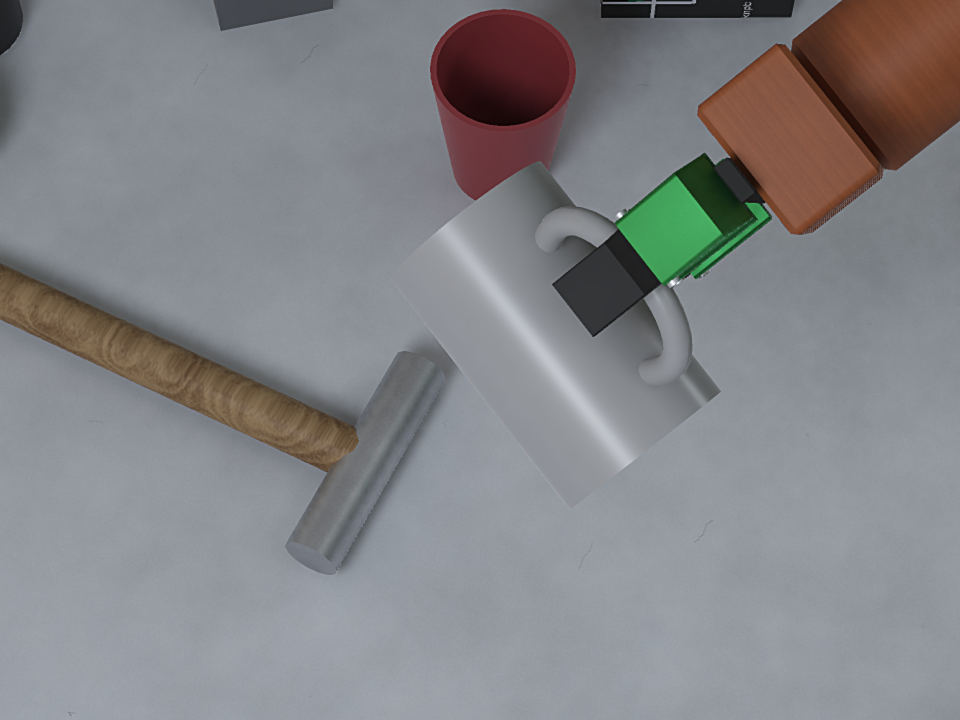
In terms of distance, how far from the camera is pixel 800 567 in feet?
3.909

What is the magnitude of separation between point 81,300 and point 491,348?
0.403m

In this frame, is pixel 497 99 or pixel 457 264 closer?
pixel 457 264

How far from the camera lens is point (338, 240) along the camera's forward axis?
127.0 centimetres

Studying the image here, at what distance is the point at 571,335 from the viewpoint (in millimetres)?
872

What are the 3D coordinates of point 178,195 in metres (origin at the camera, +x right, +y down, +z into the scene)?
(-0.150, -0.082, 1.281)

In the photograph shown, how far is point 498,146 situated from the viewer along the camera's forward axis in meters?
1.213

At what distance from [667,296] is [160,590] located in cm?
41.8

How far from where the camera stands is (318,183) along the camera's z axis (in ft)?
4.214

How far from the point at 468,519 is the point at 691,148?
0.765ft

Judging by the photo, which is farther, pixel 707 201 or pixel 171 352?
pixel 171 352

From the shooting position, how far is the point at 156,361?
3.969 feet

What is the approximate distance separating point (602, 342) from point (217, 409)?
0.372m

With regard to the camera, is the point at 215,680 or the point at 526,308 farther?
the point at 215,680

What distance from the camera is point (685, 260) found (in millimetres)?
814

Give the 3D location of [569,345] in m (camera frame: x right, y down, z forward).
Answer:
(0.030, -0.005, 0.871)

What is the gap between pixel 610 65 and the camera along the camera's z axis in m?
1.318
